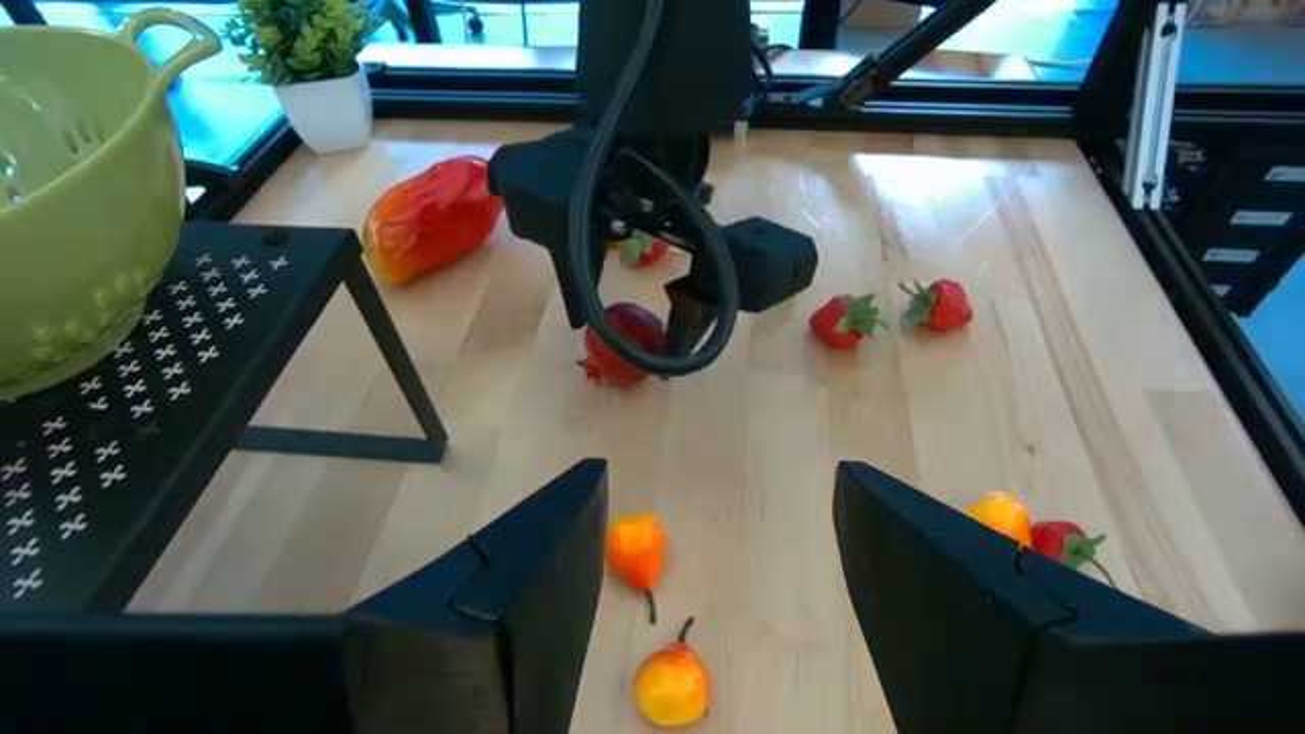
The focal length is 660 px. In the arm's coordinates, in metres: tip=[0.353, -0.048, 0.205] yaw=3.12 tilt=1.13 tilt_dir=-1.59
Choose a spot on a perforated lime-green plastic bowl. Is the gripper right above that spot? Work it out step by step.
Perforated lime-green plastic bowl: at (92, 170)
Spot straight below the gripper: below the image
Gap right in the image: about -0.155 m
Gap up in the image: about 0.090 m
Image right, in the arm's axes = (cos(yaw), sin(yaw)) = (cos(3.12), sin(3.12)) = (-1.000, 0.022)
Image up, in the arm's axes = (-sin(yaw), cos(yaw)) = (-0.022, -1.000)
Move = gap right * image right + gap up * image up = -0.155 * (-1.000, 0.022) + 0.090 * (-0.022, -1.000) = (0.153, -0.093) m
New position = tip + move = (0.353, -0.048) + (0.153, -0.093) = (0.506, -0.141) m
Distance to move = sqrt(0.153^2 + (-0.093)^2) = 0.179 m
Lined up (within 0.02 m)? 0.179 >= 0.02, so no
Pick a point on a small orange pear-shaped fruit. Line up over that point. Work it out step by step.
Small orange pear-shaped fruit: at (673, 679)
Spot straight below the gripper: below the image
Gap right in the image: about -0.005 m
Gap up in the image: about 0.037 m
Image right, in the arm's axes = (cos(yaw), sin(yaw)) = (cos(3.12), sin(3.12)) = (-1.000, 0.022)
Image up, in the arm's axes = (-sin(yaw), cos(yaw)) = (-0.022, -1.000)
Move = gap right * image right + gap up * image up = -0.005 * (-1.000, 0.022) + 0.037 * (-0.022, -1.000) = (0.004, -0.037) m
New position = tip + move = (0.353, -0.048) + (0.004, -0.037) = (0.357, -0.085) m
Distance to move = sqrt(0.004^2 + (-0.037)^2) = 0.037 m
Already lined up (within 0.02 m)? 0.037 >= 0.02, so no
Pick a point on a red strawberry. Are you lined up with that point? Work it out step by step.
Red strawberry: at (941, 312)
Spot straight below the gripper: below the image
Gap right in the image: about 0.167 m
Gap up in the image: about 0.260 m
Image right, in the arm's axes = (cos(yaw), sin(yaw)) = (cos(3.12), sin(3.12)) = (-1.000, 0.022)
Image up, in the arm's axes = (-sin(yaw), cos(yaw)) = (-0.022, -1.000)
Move = gap right * image right + gap up * image up = 0.167 * (-1.000, 0.022) + 0.260 * (-0.022, -1.000) = (-0.173, -0.256) m
New position = tip + move = (0.353, -0.048) + (-0.173, -0.256) = (0.180, -0.304) m
Distance to move = sqrt((-0.173)^2 + (-0.256)^2) = 0.309 m
Lined up (within 0.02 m)? 0.309 >= 0.02, so no
